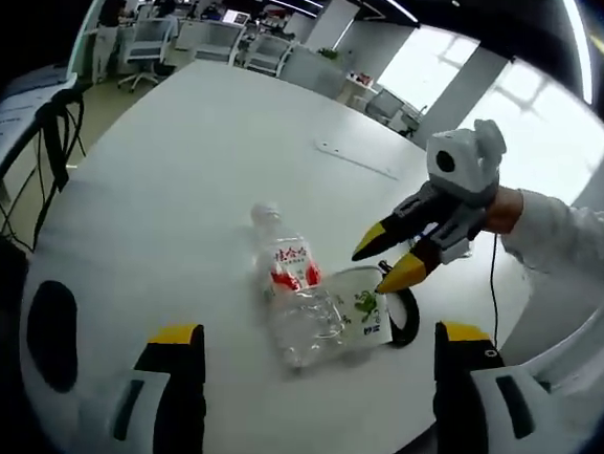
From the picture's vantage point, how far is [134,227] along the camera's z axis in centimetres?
19.6

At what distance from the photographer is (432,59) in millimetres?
2472

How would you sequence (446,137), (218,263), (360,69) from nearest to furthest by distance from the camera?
1. (446,137)
2. (218,263)
3. (360,69)

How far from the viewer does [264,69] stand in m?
2.246

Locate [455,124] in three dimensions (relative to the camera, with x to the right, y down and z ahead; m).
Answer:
(2.051, -1.415, 2.210)

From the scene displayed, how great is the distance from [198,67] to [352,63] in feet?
17.967

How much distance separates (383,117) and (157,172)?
3.057 meters

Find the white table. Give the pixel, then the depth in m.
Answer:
(187, 169), 0.284 m

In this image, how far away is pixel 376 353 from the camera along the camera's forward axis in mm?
224

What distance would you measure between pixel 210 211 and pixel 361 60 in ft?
19.074

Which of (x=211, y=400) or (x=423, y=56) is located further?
(x=423, y=56)

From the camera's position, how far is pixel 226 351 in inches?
6.60

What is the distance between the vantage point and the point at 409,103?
9.784 feet

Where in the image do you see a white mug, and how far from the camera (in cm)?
(357,310), 19.4 cm

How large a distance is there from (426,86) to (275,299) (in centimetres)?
400.8

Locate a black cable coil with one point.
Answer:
(405, 319)

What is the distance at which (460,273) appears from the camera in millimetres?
442

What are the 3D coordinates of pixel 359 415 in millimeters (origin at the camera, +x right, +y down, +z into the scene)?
(56, 200, 164)

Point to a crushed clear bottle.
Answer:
[289, 296]

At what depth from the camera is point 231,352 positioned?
0.554 ft

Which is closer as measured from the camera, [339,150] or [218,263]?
[218,263]

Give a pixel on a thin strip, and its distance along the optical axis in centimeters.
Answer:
(356, 161), 54.2 centimeters
